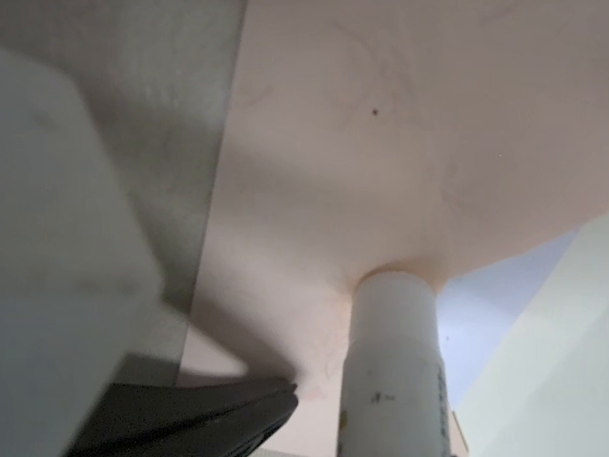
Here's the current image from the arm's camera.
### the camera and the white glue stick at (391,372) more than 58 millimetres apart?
Yep.

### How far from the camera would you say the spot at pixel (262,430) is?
Maybe 125 millimetres.

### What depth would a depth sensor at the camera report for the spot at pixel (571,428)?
About 138 millimetres from the camera.

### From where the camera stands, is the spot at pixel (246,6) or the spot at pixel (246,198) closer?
Going with the spot at pixel (246,6).

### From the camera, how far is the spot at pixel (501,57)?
Somewhere near 82 millimetres.

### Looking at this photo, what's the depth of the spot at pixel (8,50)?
I'd estimate 98 millimetres.

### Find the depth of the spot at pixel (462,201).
The depth is 100 millimetres.

